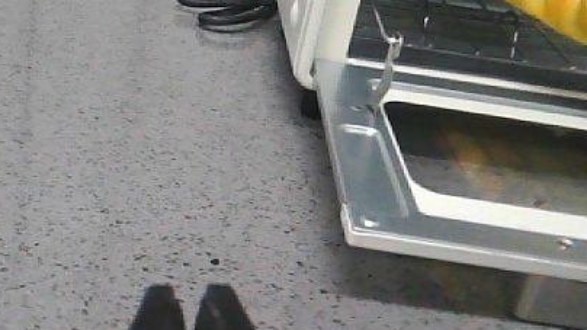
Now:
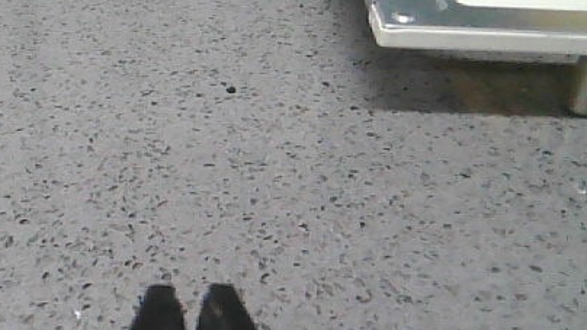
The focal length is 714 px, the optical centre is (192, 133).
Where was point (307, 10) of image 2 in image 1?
[287, 184]
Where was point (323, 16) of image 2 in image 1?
[301, 191]
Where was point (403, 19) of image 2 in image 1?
[369, 223]
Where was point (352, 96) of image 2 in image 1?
[322, 279]
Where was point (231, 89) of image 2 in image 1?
[215, 261]
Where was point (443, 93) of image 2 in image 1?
[403, 284]
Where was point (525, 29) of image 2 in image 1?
[475, 244]
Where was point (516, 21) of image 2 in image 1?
[468, 234]
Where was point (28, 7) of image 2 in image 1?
[37, 156]
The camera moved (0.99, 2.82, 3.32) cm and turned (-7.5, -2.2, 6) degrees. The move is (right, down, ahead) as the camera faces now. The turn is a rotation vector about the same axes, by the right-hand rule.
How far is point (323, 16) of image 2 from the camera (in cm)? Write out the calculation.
Match in image 1: (301, 191)
Lens distortion: small
With the camera's turn undone = (301, 191) rotated by (7.5, 2.2, -6) degrees = (330, 84)
Disparity in y = 84 − 16 = 68 px
Pixels from centre = 84 − 133 = -49 px
Depth = (focal length × move down − pixels from centre × move ahead) / disparity = (714 × 2.82 − (-49) × 3.32) / 68 = (2013.48 − (-162.68)) / 68 = 2176.16 / 68 = 32.0 cm
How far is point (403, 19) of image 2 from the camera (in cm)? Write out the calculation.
Match in image 1: (369, 223)
Lens distortion: small
With the camera's turn undone = (369, 223) rotated by (7.5, 2.2, -6) degrees = (401, 109)
Disparity in y = 109 − 19 = 90 px
Pixels from centre = 109 − 133 = -24 px
Depth = (focal length × move down − pixels from centre × move ahead) / disparity = (714 × 2.82 − (-24) × 3.32) / 90 = (2013.48 − (-79.68)) / 90 = 2093.16 / 90 = 23.3 cm
